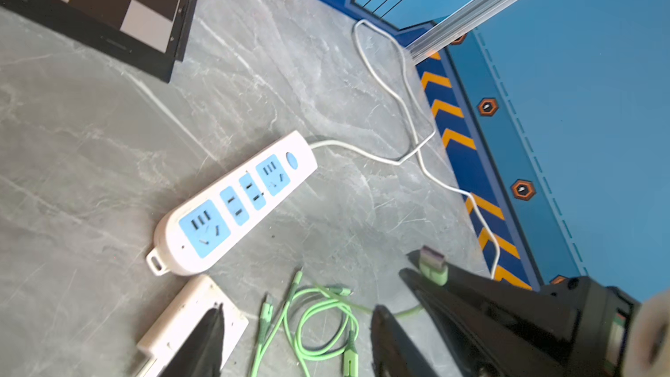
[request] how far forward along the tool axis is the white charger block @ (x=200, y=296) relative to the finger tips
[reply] Around 8.9 cm.
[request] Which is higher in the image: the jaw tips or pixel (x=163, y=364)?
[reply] The jaw tips.
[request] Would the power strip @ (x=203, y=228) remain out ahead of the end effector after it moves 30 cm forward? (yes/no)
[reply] No.
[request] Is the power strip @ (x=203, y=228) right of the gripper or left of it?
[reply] Left.
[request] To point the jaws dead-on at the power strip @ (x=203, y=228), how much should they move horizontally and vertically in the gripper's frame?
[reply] 7.7 cm left, 6.9 cm down.
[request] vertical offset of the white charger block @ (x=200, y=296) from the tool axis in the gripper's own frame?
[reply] 9.8 cm down.
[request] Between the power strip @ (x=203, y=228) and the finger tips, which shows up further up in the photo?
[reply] The power strip @ (x=203, y=228).
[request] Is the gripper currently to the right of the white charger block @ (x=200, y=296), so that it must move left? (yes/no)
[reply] Yes.
